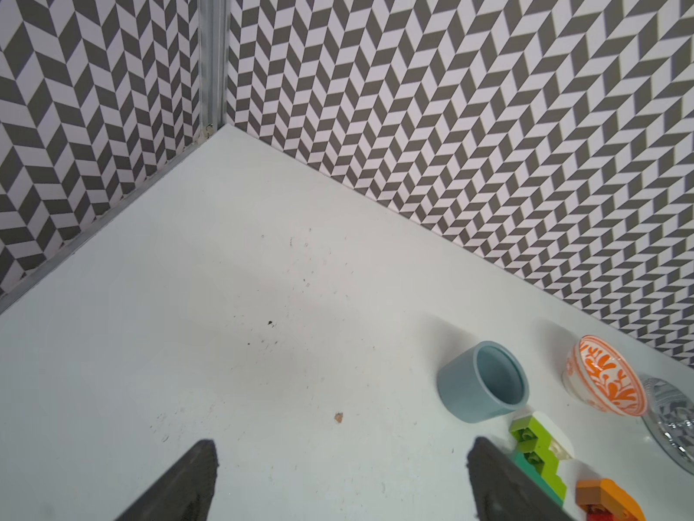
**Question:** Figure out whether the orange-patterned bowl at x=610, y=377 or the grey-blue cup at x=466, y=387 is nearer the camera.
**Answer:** Looks like the grey-blue cup.

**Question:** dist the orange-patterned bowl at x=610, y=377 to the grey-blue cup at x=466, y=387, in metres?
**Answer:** It's about 0.314 m.

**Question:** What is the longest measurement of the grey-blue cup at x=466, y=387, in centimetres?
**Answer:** Approximately 10.1 cm.

